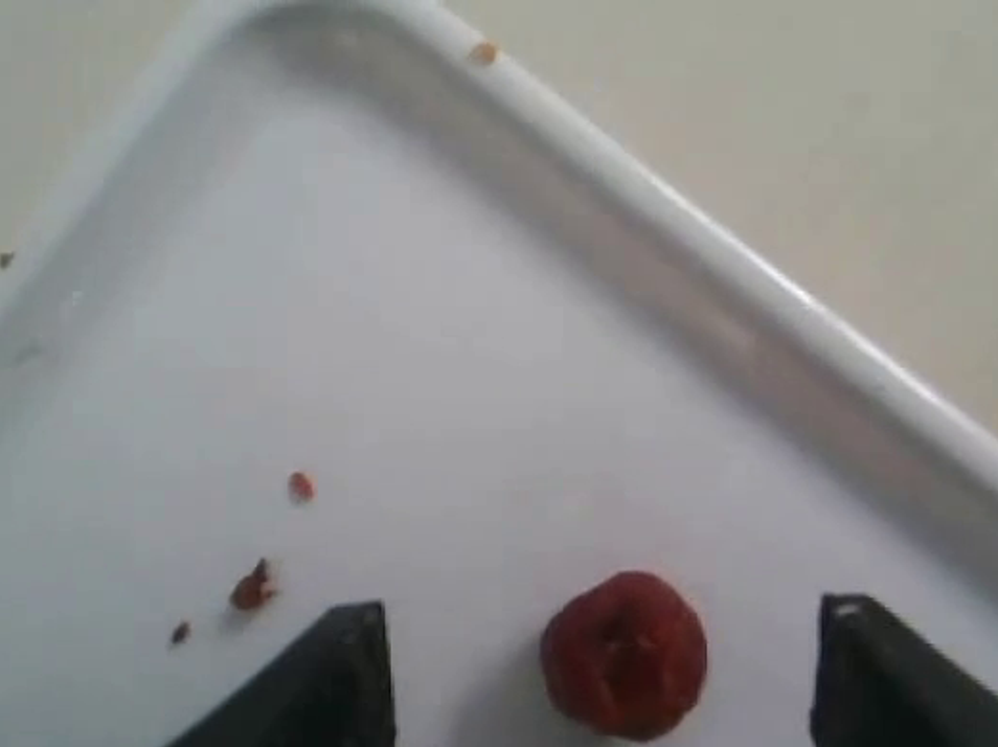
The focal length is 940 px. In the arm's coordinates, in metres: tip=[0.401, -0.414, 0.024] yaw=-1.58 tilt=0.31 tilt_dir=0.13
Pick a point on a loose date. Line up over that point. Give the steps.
Loose date: at (625, 654)
Spot straight below the gripper: (607, 630)
Error right in the picture ≈ 0.002 m
Error up in the picture ≈ -0.004 m
Picture right, in the arm's axes = (cos(yaw), sin(yaw)) = (cos(-1.58), sin(-1.58)) = (-0.009, -1.000)
Picture up, in the arm's axes = (-sin(yaw), cos(yaw)) = (1.000, -0.009)
Move = error right × picture right + error up × picture up = 0.002 × (-0.009, -1.000) + (-0.004) × (1.000, -0.009) = (-0.004, -0.002) m
Goal = tip + move = (0.401, -0.414) + (-0.004, -0.002) = (0.397, -0.416) m
Distance to move = √((-0.004)² + (-0.002)²) = 0.004 m
Already lined up (within 0.02 m)? 0.004 < 0.02, so yes
